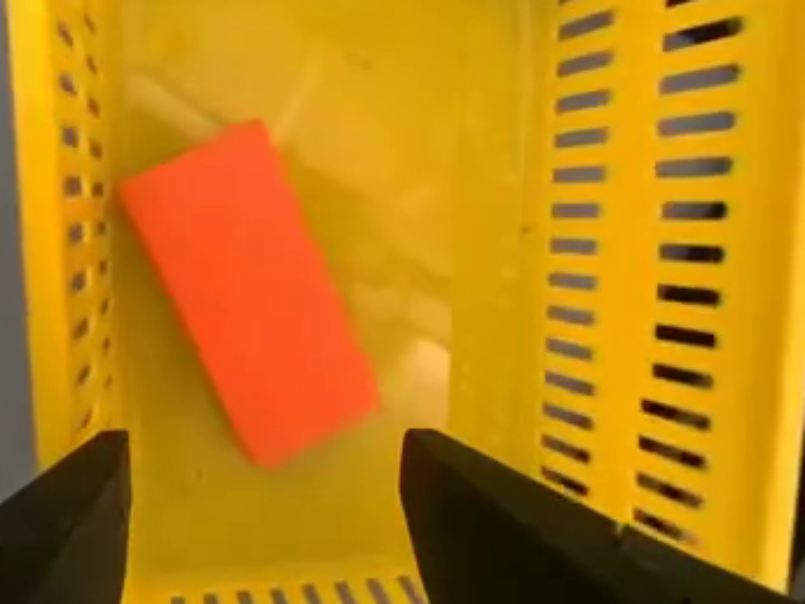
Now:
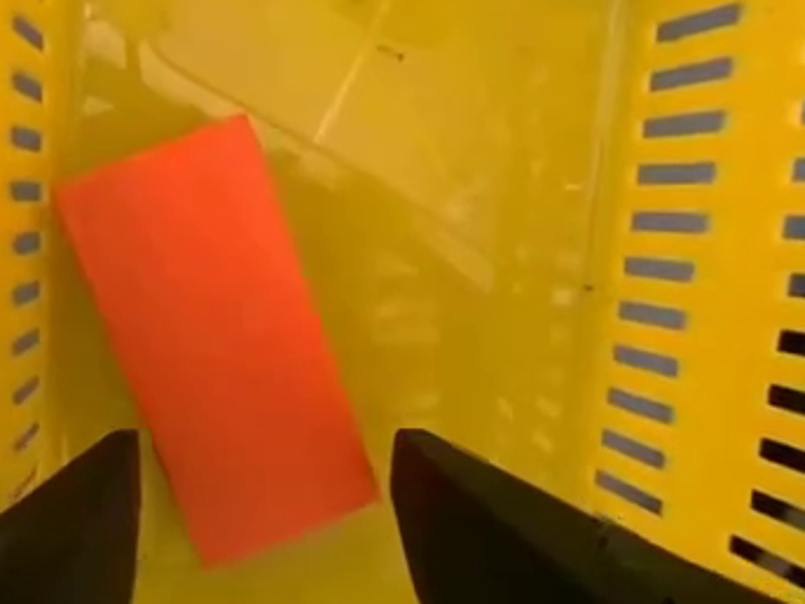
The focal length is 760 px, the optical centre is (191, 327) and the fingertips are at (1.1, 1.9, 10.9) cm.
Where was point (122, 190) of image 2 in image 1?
[173, 182]
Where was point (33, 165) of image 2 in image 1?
[99, 167]
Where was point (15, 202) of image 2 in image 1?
[94, 196]
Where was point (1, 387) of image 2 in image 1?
[99, 333]
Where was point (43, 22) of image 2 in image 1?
[97, 56]
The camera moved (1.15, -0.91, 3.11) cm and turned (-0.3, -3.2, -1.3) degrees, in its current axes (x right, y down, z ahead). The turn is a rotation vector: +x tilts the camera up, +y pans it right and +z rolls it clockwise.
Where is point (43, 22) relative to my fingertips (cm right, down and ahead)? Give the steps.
In image 1: (97, 56)
Lens distortion: small
Without the rotation = (97, 56) rotated by (0.3, 3.2, 1.3) degrees = (146, 51)
Disparity in x = 146 − 43 = 103 px
Pixels from centre = 146 − 191 = -45 px
Depth = (focal length × move right − pixels from centre × move ahead) ÷ disparity = (760 × 1.15 − (-45) × 3.11) ÷ 103 = (874 − (-139.95)) ÷ 103 = 1013.95 ÷ 103 = 9.8 cm
Right of the camera = (x − centre x) × depth ÷ focal length = (43 − 191) × 9.8 ÷ 760 = -1.9 cm
Down from the camera = (y − centre y) × depth ÷ focal length = (22 − 327) × 9.8 ÷ 760 = -3.9 cm
From the fingertips = (right, down, depth) − fingertips = (-1.9, -3.9, 9.8) − (1.1, 1.9, 10.9) = (-3.0, -5.8, -1.1) cm
Is that point where the fingertips would close? no
